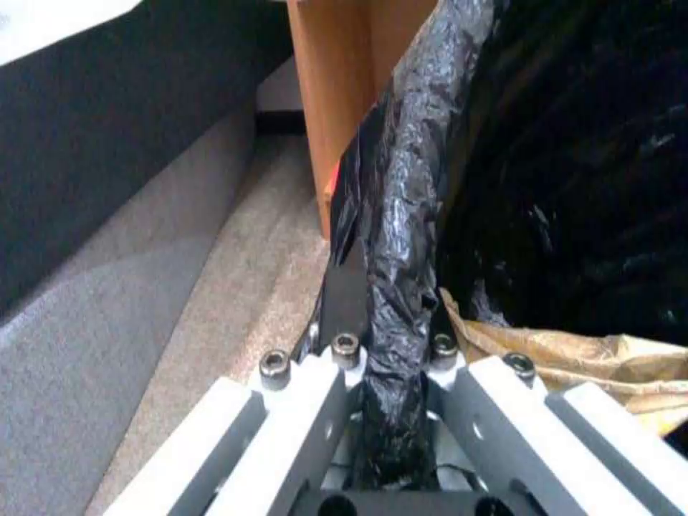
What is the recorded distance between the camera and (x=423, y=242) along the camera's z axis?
3.69 inches

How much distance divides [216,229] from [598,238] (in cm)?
55.9

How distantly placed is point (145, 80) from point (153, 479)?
0.351 metres

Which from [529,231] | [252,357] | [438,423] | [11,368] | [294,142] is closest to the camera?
[438,423]

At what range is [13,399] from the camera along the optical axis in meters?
0.268

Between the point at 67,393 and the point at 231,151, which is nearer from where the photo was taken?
the point at 67,393

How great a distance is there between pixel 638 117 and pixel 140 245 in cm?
45.1

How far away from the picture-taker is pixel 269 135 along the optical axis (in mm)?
881

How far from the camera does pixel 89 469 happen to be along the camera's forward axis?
1.108 ft

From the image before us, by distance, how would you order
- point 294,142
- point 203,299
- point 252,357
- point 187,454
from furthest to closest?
point 294,142 → point 203,299 → point 252,357 → point 187,454

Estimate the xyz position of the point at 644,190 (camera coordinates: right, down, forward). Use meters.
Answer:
(0.156, -0.028, 0.182)

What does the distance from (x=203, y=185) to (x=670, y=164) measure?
55.9 cm

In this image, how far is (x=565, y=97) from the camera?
6.69 inches

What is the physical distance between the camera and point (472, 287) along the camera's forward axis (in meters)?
0.217

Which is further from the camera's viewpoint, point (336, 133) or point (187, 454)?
point (336, 133)

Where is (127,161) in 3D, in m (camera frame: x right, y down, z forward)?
(-0.214, -0.073, 0.337)

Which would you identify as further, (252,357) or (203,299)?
(203,299)

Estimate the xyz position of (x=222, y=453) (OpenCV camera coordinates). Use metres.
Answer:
(-0.025, 0.029, 0.071)

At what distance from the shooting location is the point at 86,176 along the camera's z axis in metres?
0.298

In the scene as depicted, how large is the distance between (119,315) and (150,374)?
81 mm

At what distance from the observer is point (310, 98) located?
47.5 cm

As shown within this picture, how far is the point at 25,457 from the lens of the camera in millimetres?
279

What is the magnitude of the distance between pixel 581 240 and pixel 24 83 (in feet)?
1.197
